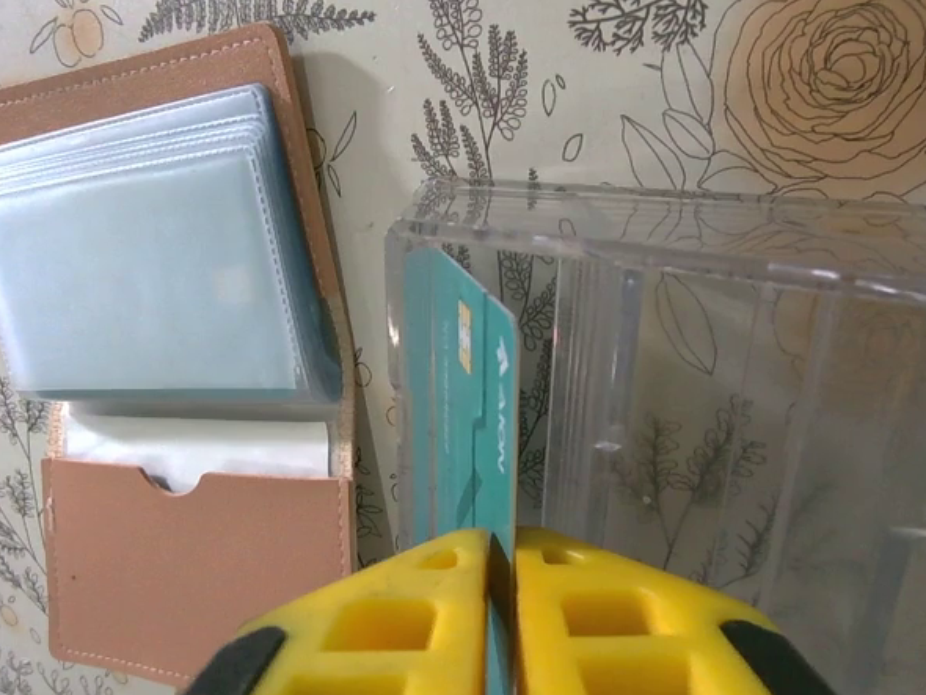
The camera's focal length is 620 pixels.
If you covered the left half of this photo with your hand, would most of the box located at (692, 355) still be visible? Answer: yes
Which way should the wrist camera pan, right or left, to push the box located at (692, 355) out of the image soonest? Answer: left
